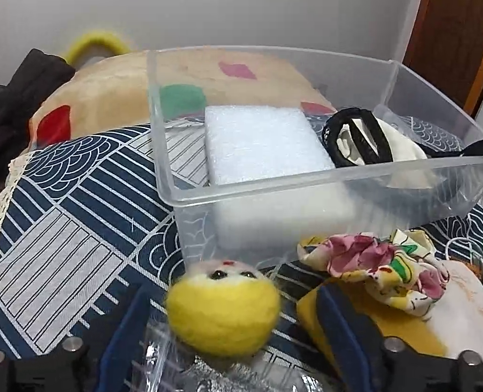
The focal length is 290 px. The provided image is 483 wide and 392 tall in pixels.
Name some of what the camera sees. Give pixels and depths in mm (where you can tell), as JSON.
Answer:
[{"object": "clear plastic bin", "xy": [444, 181]}, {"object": "white foam block", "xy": [271, 148], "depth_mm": 182}, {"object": "black-and-white cloth", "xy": [369, 143], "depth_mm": 216}, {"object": "yellow sponge", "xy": [412, 323], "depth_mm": 97}, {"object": "beige plush cushion", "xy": [120, 87], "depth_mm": 460}, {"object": "floral cloth", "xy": [374, 265], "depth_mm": 100}]

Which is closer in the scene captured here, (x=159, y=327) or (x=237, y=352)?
(x=237, y=352)

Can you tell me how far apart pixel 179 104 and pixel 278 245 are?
0.145m

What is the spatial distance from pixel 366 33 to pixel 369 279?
2.156 metres

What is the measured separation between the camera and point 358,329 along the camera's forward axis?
0.080 m

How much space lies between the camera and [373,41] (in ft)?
5.738

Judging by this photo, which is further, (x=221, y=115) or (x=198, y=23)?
(x=198, y=23)

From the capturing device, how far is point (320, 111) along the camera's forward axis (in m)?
0.272

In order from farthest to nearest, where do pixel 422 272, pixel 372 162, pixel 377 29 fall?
pixel 377 29
pixel 372 162
pixel 422 272

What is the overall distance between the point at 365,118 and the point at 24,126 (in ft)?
2.041

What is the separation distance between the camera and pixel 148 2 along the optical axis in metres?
1.113

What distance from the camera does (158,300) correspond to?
0.453ft

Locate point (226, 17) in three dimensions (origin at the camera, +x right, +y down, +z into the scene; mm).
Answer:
(-74, -949, 1321)

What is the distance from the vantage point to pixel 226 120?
199 millimetres

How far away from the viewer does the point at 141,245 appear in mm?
159

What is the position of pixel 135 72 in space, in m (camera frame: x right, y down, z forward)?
(-0.205, -0.245, 0.504)

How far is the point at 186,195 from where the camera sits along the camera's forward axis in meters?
0.096

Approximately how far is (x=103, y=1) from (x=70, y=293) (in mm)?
1423
